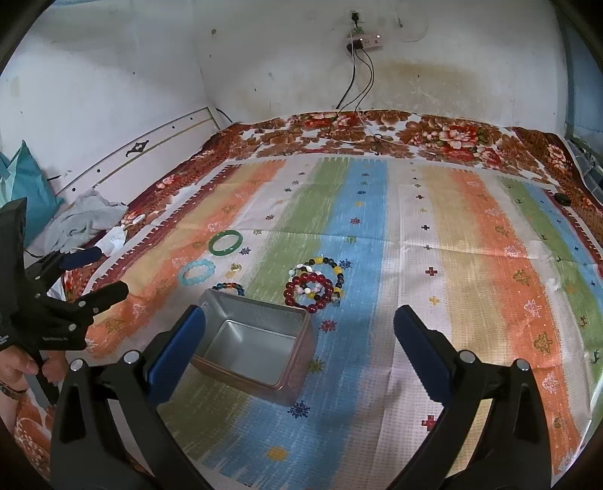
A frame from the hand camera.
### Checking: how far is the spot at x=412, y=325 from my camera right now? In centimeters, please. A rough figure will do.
9 cm

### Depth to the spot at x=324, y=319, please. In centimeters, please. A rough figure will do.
30 cm

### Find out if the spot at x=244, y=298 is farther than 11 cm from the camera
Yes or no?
yes

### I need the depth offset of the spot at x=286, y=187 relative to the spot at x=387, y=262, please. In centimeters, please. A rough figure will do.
26 cm

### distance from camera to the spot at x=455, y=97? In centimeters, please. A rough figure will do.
75 cm

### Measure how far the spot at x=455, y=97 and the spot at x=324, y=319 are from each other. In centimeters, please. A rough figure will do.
115 cm

